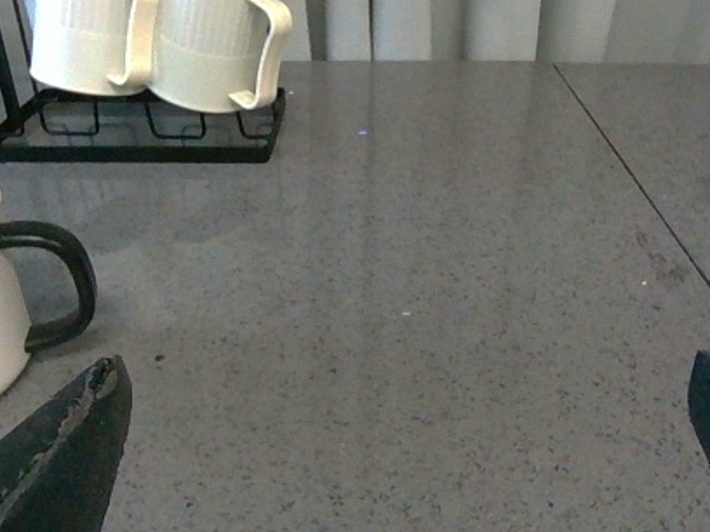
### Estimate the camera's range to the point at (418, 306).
Maybe 370 mm.

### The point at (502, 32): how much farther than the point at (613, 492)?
435 mm.

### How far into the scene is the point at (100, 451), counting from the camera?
That's 90 mm.

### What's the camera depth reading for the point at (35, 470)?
Estimated at 76 mm.

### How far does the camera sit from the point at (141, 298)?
373 mm or so.

